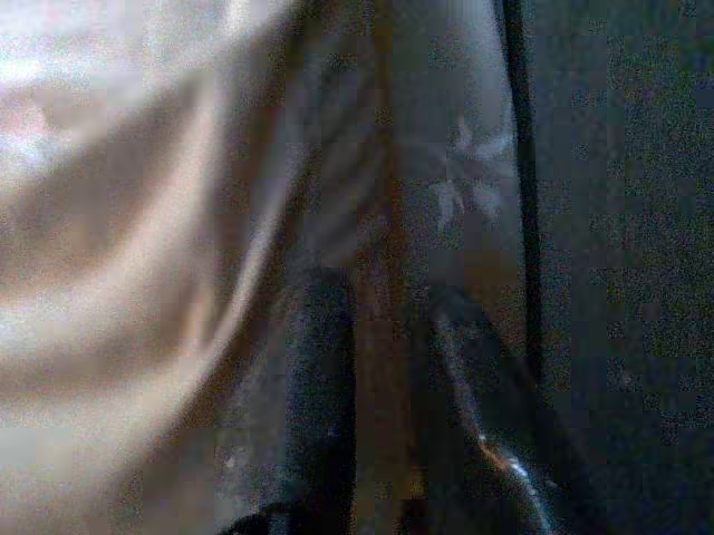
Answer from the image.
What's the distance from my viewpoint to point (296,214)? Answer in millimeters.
around 113 mm

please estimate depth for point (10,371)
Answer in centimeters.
around 9.6 cm

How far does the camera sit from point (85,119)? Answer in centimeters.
around 11.2 cm

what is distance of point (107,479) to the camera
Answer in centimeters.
around 8.7 cm

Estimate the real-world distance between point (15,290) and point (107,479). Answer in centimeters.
around 4.9 cm

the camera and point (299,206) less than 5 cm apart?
no

